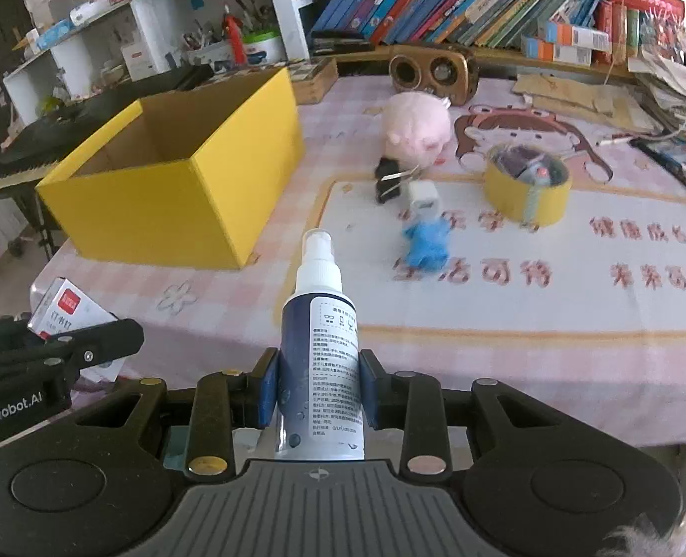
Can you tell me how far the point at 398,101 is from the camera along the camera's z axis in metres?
0.372

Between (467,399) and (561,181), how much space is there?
29.7 cm

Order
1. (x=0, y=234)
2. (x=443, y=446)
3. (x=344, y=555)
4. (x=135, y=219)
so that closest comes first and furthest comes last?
(x=344, y=555) → (x=443, y=446) → (x=135, y=219) → (x=0, y=234)

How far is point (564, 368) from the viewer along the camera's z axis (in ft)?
0.726

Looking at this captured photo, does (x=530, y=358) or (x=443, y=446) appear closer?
(x=443, y=446)

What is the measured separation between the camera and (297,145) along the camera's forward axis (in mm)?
424

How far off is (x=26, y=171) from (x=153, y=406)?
1.053 metres

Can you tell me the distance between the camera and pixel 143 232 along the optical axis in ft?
1.029

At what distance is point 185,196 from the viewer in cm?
26.7

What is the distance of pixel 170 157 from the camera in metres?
0.500

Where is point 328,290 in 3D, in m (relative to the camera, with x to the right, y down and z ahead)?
(-0.006, 0.005, 0.144)

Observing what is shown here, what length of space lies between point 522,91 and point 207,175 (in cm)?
53.9

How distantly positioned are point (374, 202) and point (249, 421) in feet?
0.990

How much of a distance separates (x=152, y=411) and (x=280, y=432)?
0.051 m

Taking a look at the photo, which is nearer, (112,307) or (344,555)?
(344,555)

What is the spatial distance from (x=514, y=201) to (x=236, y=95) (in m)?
0.340

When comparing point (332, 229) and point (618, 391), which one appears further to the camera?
point (332, 229)

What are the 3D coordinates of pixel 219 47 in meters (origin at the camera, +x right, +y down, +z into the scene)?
(-0.305, -0.592, 0.779)

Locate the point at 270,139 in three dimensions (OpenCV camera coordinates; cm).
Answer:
(-7.3, -14.2, 35.5)

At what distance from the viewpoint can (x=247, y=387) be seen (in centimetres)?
9.8

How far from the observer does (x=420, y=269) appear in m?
0.299

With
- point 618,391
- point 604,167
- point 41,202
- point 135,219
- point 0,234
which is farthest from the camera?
point 0,234

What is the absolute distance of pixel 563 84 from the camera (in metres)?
0.519
